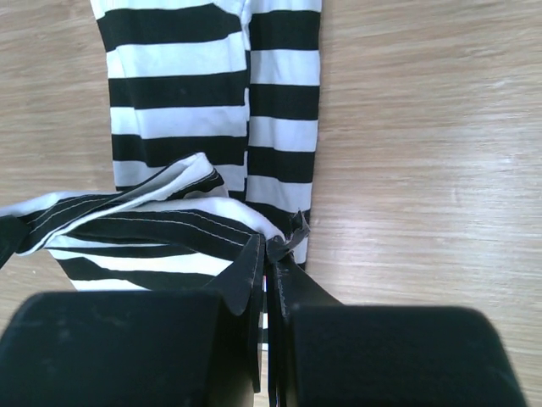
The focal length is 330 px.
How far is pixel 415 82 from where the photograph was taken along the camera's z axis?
18.3 cm

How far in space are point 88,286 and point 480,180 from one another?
0.776 feet

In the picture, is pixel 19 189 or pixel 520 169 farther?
pixel 19 189

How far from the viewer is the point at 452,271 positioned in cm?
20.8

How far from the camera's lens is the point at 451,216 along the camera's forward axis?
198 millimetres

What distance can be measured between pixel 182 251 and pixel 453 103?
0.540ft

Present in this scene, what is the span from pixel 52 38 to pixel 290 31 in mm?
191

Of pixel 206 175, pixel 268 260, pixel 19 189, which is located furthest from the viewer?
pixel 19 189

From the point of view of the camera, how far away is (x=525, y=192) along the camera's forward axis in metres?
0.183

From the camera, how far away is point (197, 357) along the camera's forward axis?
0.032 metres

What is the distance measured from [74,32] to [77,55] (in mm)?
15

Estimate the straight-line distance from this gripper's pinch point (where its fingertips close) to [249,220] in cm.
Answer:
1.2

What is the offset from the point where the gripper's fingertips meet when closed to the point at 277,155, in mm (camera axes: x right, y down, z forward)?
(6, -48, 58)

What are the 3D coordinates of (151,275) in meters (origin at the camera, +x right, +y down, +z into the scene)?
(-0.067, 0.040, 0.183)

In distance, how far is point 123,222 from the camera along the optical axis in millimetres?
161

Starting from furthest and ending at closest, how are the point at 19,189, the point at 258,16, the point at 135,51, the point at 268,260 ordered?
the point at 19,189, the point at 135,51, the point at 258,16, the point at 268,260

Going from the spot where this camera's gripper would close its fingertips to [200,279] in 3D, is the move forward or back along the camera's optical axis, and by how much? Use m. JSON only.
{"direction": "forward", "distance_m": 0.030}

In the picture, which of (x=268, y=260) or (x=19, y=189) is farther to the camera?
(x=19, y=189)

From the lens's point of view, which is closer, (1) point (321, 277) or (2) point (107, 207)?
(2) point (107, 207)

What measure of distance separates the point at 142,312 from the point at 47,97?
11.95 inches

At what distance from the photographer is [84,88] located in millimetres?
253

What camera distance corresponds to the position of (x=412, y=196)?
7.96 inches

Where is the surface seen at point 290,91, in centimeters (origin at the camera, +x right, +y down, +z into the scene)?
(1.1, -6.5, 19.3)

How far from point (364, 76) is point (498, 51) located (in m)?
0.066

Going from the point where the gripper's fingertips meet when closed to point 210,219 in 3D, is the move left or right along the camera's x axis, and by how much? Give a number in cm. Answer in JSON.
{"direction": "left", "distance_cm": 2.6}

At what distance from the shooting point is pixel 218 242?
0.153 m

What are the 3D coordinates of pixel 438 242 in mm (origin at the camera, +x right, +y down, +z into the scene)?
(103, 24, 205)
